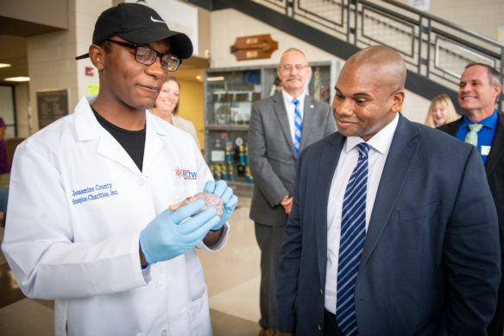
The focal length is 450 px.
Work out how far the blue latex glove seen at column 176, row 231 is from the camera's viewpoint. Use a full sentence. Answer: The blue latex glove seen at column 176, row 231 has a depth from the camera of 97.2 centimetres.
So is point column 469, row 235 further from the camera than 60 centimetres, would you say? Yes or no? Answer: yes
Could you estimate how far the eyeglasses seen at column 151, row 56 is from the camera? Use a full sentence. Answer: The camera sees the eyeglasses seen at column 151, row 56 at a depth of 113.1 centimetres.
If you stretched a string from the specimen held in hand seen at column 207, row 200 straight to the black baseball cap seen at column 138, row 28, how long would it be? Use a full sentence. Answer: Going straight from the specimen held in hand seen at column 207, row 200 to the black baseball cap seen at column 138, row 28 covers 44.8 centimetres.
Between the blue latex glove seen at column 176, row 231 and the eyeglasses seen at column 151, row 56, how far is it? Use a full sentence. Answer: The real-world distance between the eyeglasses seen at column 151, row 56 and the blue latex glove seen at column 176, row 231 is approximately 45.8 centimetres.
